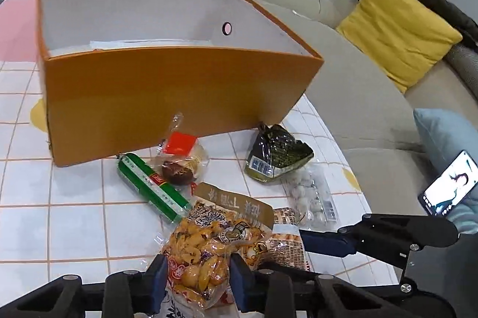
<question>Should a rope on the yellow cushion at [389, 26] be pulled leftwards to centre it in the frame?</question>
<answer>Yes.</answer>
<question>Someone sees this photo reflected in a mirror. Which half, right or left, should they look at to find the part of the orange box at [134, 51]?</question>
<answer>Right.</answer>
<question>After the wrist spins the camera 180 degrees about its viewing axis, where does the yellow cushion at [389, 26] appear, left or right?</question>
<answer>Left.</answer>
